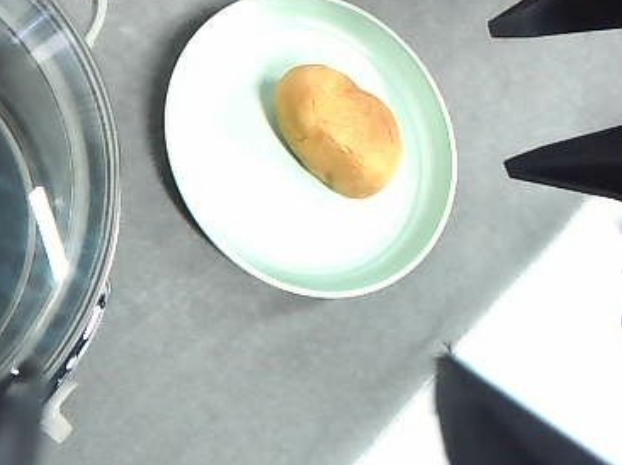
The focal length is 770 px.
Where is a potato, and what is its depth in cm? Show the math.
Location: (339, 129)
Endpoints: (278, 86), (393, 172)
Span in pixels = √((393 − 278)² + (172 − 86)²) = 144 px
True span ≈ 9.2 cm
Depth = focal length × true span ÷ span in pixels = 770 × 9.2 ÷ 144 = 49.2 cm
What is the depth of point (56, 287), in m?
0.313
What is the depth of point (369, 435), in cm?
47.7
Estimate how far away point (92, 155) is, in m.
0.323
